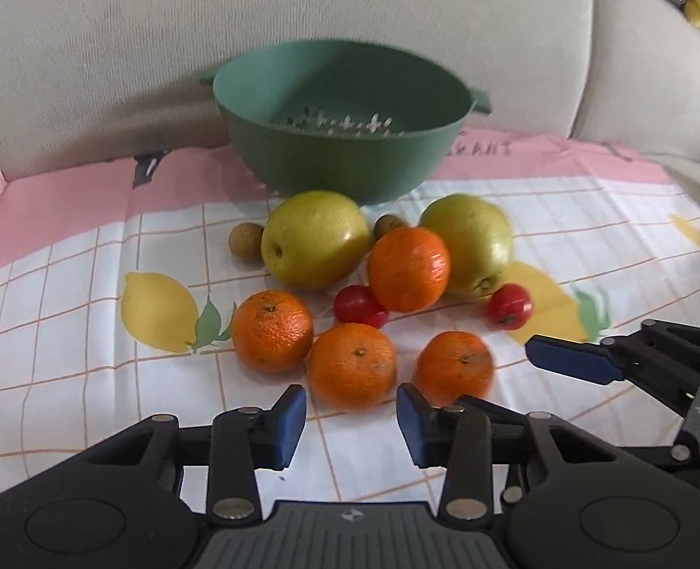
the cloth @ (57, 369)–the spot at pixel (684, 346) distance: 0.338 m
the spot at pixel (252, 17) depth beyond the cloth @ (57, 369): 0.100 m
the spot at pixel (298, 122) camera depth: 0.354 m
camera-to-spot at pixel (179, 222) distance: 0.264 m
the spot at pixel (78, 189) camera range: 0.286 m
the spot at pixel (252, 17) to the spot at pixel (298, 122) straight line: 0.114 m
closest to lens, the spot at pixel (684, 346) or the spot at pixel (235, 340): the spot at pixel (684, 346)
